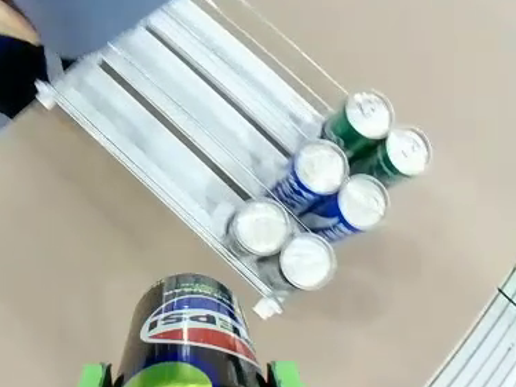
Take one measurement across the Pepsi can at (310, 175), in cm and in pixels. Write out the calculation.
Real span ≈ 4.9 cm
Edge pixels: (290, 160), (332, 193)
Apparent span = √((332 - 290)² + (193 - 160)²) = 53 px
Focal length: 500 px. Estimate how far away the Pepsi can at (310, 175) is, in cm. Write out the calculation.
Distance = focal length × real span / apparent span = 500 × 4.9 / 53 = 46.2 cm
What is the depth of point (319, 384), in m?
0.553
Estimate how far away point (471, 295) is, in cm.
58.2
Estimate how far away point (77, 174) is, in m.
0.565
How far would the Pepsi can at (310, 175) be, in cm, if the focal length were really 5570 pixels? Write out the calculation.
Distance = focal length × real span / apparent span = 5570 × 4.9 / 53 = 515.0 cm
